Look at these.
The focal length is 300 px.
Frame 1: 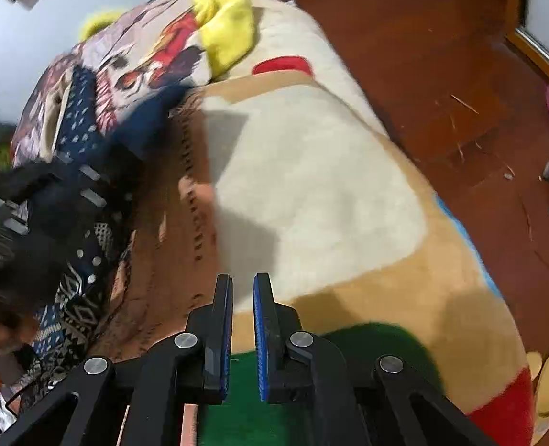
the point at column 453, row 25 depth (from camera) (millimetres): 799
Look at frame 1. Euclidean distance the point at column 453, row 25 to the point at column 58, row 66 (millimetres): 1396
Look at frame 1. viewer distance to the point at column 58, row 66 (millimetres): 577
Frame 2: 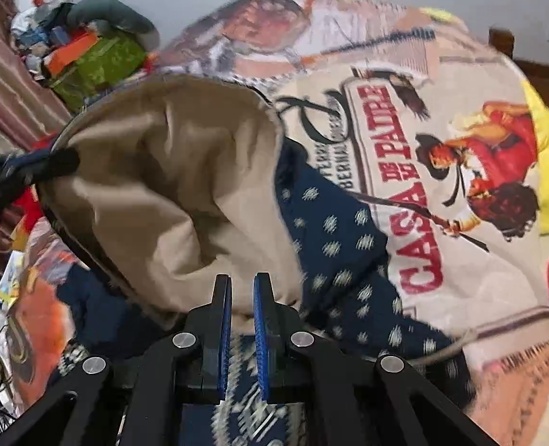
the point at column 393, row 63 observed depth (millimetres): 336
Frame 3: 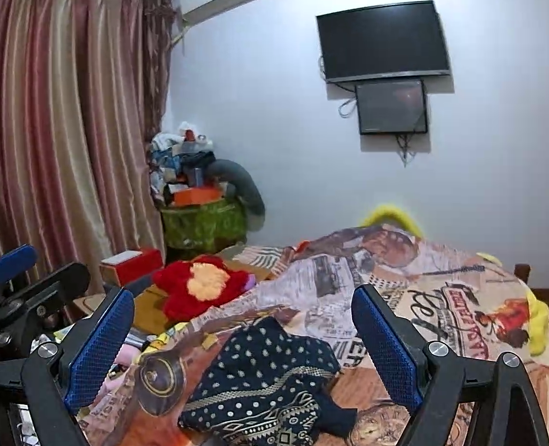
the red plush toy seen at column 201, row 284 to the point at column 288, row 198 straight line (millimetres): 1236
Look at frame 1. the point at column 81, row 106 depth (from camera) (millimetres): 356
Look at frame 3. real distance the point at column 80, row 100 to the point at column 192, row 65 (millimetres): 954
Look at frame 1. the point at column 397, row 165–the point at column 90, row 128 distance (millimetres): 377
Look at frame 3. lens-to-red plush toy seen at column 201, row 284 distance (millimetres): 823
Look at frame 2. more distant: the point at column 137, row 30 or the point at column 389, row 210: point at column 137, row 30
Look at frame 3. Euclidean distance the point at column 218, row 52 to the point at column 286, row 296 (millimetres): 1899
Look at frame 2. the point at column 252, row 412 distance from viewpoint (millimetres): 208
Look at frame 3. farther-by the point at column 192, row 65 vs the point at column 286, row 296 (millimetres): 1250
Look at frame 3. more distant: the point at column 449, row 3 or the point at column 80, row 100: point at column 80, row 100
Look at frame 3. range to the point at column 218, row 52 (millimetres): 1904
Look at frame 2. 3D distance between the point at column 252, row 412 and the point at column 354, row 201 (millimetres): 193
